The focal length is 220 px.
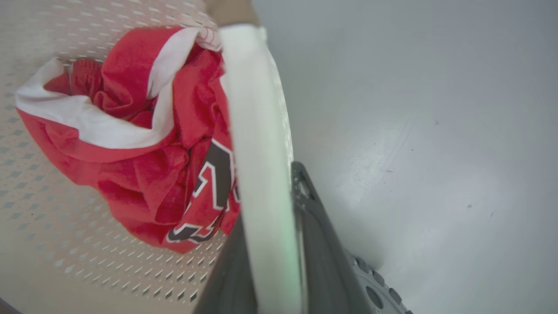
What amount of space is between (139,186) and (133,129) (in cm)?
4.8

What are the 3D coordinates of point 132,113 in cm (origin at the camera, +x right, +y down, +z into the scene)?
(-13.2, -3.7, 19.5)

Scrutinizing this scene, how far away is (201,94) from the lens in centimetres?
18.8

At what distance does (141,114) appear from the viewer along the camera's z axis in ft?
0.629

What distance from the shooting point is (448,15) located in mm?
218

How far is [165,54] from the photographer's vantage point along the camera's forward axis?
18.1 centimetres

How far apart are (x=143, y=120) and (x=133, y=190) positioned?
2.51 inches

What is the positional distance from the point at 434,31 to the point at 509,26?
0.281 feet

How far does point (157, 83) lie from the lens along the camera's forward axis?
0.629 feet

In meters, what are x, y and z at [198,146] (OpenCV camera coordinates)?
(-0.071, -0.007, 0.195)

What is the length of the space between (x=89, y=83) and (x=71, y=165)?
0.078 m

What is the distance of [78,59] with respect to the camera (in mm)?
195

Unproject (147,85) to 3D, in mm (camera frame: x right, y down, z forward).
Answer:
(-115, -61, 190)

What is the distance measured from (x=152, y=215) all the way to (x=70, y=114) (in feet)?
0.345

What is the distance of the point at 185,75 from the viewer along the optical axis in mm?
185

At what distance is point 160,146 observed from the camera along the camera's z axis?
189 millimetres

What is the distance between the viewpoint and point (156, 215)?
187mm

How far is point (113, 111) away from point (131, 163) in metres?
0.051
